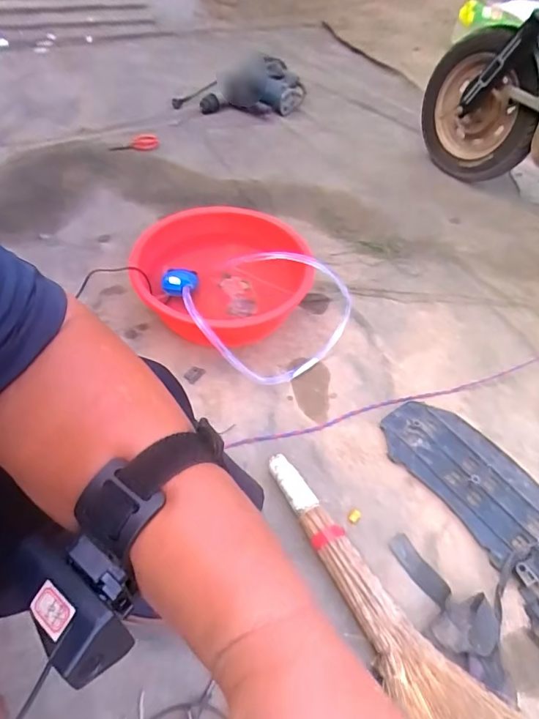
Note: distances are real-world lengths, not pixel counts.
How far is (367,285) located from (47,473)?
97.2 centimetres

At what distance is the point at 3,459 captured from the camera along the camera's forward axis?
26.7 centimetres

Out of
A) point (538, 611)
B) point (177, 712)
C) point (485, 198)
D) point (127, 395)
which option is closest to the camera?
point (127, 395)

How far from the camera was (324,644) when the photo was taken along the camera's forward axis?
17.5cm

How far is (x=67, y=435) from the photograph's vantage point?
0.233 meters

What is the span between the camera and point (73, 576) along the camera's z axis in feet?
0.723

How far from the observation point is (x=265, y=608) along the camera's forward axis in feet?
0.607

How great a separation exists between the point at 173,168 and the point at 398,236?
718mm

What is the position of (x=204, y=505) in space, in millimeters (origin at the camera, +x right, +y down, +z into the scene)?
(-29, 65, 211)

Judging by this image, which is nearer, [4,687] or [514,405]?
[4,687]

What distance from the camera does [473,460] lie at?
0.842 metres

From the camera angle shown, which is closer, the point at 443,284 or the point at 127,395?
the point at 127,395

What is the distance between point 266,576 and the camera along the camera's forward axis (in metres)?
0.192

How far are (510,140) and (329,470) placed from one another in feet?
3.256

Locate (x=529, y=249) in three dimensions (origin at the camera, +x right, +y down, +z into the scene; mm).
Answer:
(645, -273, 1173)

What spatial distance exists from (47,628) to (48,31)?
271.6 centimetres

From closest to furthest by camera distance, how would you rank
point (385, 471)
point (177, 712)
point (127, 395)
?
1. point (127, 395)
2. point (177, 712)
3. point (385, 471)

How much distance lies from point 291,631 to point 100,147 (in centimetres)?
156.5

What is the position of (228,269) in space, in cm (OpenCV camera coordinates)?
(-9.2, -20.3, 107.1)

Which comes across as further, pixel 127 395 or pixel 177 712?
pixel 177 712

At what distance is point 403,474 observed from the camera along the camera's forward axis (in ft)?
2.722

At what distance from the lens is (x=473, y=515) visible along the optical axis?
0.779 metres

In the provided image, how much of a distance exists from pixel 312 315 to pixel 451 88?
0.720m
